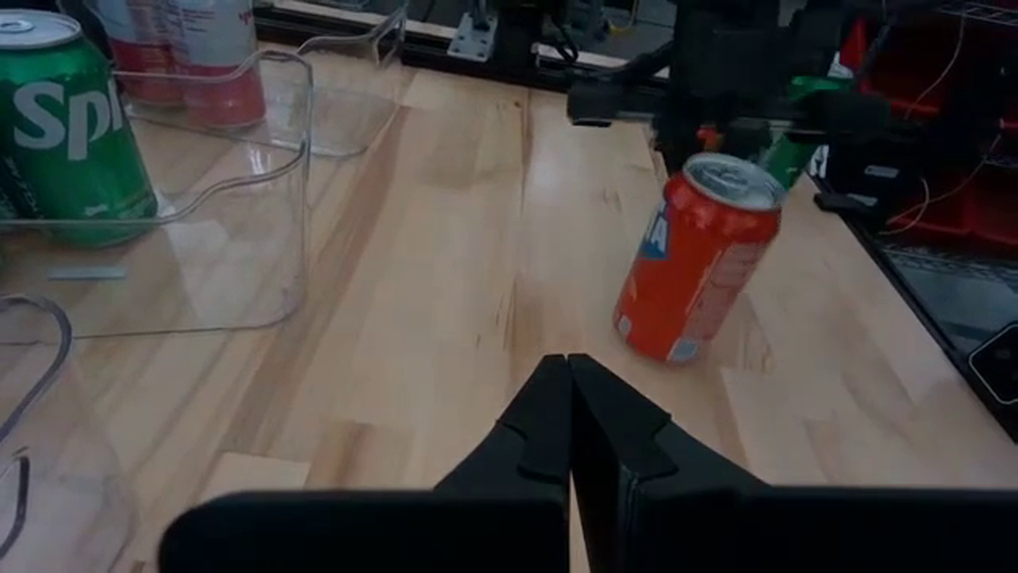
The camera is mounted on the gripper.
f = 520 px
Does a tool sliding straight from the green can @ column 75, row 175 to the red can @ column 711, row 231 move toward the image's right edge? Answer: yes
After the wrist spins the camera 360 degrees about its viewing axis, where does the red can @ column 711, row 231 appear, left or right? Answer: right
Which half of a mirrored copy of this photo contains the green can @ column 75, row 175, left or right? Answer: right
